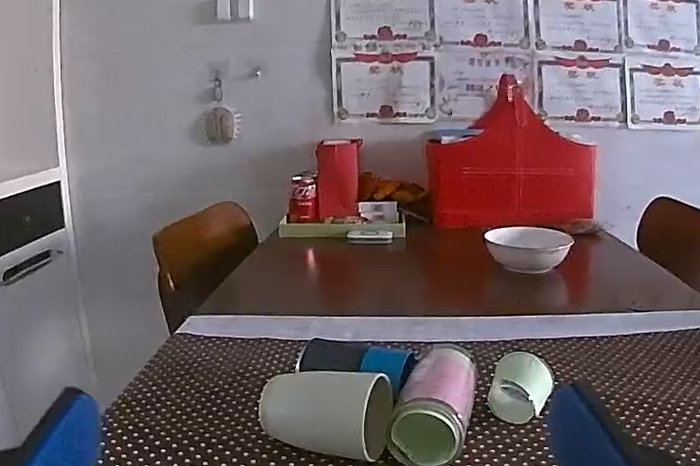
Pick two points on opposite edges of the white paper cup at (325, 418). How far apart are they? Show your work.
Physical size ~ 7.5 cm
Endpoints: (323, 453), (328, 371)
Size in the image = sqrt((328 - 323)**2 + (453 - 371)**2) = 82 px
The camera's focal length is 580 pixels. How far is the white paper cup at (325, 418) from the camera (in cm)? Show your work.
Depth = focal length * physical size / size in the image = 580 * 7.5 / 82 = 53.0 cm
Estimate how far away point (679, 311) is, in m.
0.799
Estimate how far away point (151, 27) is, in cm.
160.5
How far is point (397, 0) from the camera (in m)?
1.510
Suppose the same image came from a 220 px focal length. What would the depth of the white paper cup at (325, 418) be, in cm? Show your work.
Depth = focal length * physical size / size in the image = 220 * 7.5 / 82 = 20.1 cm
